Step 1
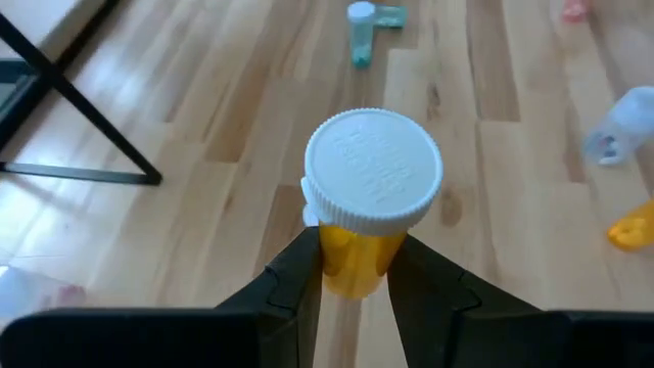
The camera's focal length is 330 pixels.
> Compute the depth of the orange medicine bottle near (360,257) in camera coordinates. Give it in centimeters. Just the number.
8.1
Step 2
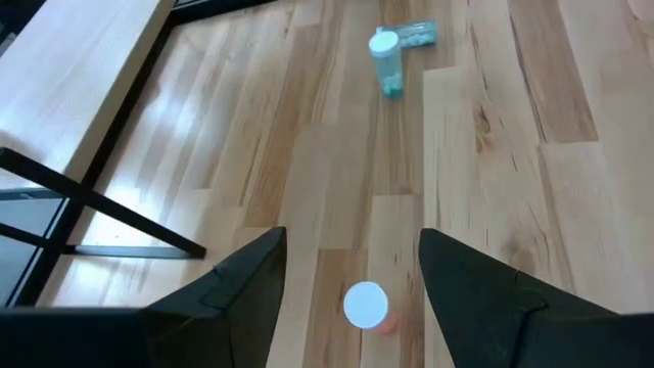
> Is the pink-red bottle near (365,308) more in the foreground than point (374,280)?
yes
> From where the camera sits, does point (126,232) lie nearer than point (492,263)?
no
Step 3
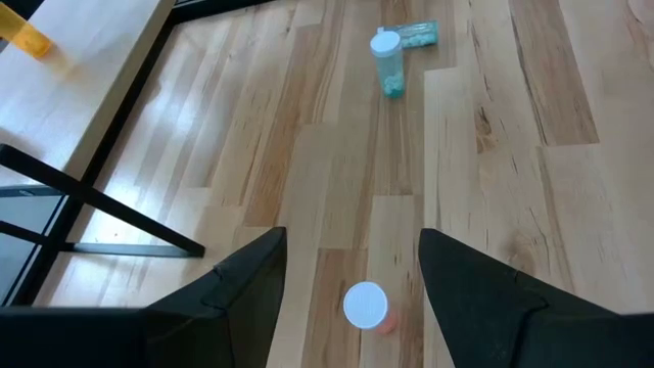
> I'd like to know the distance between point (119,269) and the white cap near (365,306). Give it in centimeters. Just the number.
28.5
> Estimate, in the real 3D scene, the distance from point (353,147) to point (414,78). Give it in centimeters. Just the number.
10.1
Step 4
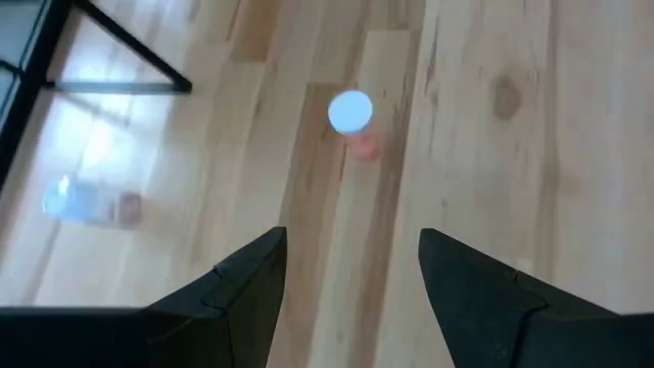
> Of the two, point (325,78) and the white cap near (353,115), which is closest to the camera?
white cap near (353,115)
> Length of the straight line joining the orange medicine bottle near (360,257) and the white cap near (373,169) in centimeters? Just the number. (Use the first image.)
2.8
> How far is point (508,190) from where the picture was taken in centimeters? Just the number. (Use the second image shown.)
25.9
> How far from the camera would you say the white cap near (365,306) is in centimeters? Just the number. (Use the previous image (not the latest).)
19.1
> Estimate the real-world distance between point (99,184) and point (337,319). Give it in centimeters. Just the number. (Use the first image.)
26.9
